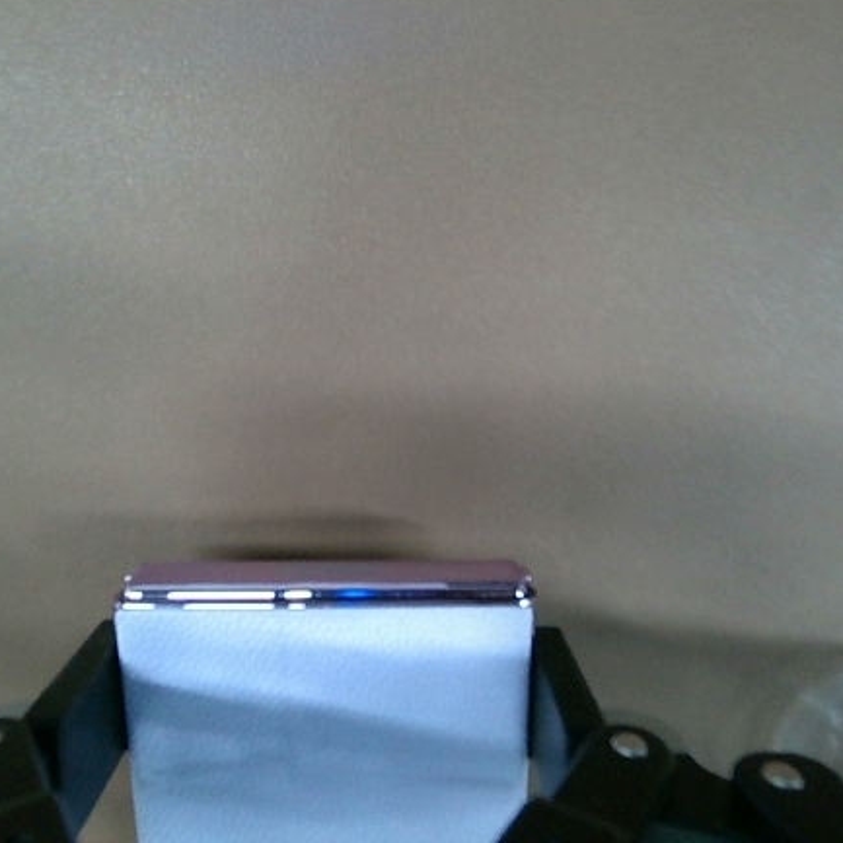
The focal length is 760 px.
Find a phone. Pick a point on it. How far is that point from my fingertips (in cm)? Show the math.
Where the fingertips would meet: at (338, 653), depth ≈ 16.4 cm
Phone: at (316, 701), depth ≈ 14.0 cm
Forward = object depth - fingertip depth = 14.0 - 16.4 = -2.4 cm
Right of the fingertips ≈ -0.3 cm
Down from the fingertips ≈ 0.1 cm
Distance = sqrt(forward^2 + right^2 + down^2) = sqrt((-2.4)^2 + (-0.3)^2 + 0.1^2) = 2.4 cm
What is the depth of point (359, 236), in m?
0.164
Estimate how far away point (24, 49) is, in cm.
15.7
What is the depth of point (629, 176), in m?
0.165
